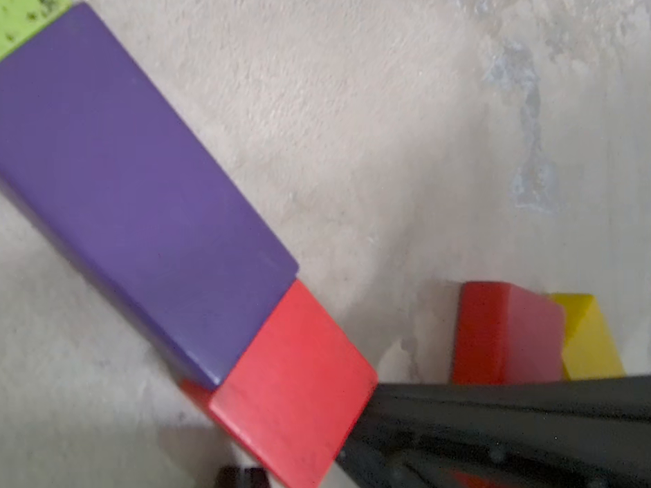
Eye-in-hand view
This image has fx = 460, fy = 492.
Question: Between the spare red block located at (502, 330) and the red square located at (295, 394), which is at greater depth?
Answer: That would be the spare red block.

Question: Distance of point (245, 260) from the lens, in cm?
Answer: Maybe 8.6 centimetres.

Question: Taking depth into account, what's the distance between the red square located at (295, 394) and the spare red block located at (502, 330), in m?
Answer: My estimate is 0.073 metres.

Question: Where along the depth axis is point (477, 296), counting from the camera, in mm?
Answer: About 146 millimetres.

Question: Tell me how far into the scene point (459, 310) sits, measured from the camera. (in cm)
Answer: I'd say 15.0 centimetres.

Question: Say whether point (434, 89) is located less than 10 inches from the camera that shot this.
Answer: Yes

